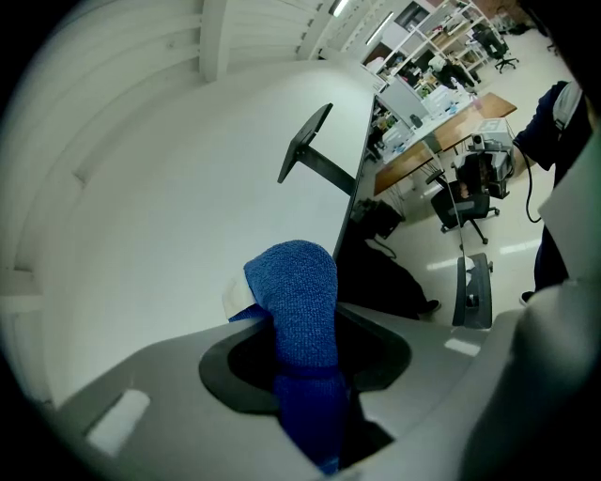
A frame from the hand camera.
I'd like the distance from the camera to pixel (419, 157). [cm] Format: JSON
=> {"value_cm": 133.2}
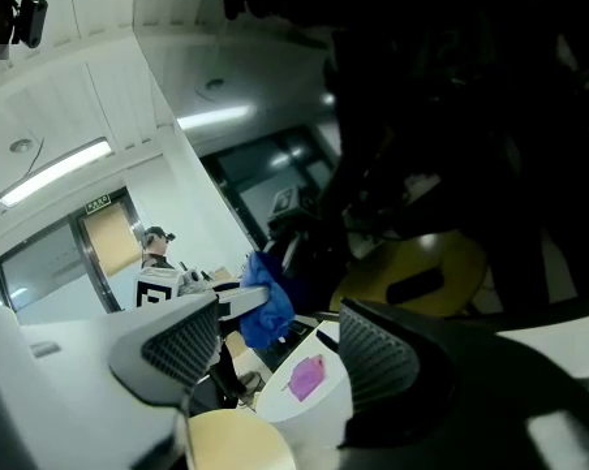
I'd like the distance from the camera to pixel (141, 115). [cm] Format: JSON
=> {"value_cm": 154.6}
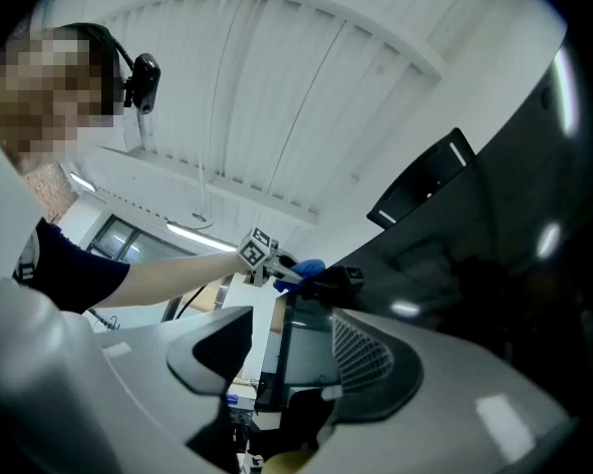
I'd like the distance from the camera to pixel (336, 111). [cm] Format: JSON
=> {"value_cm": 94.8}
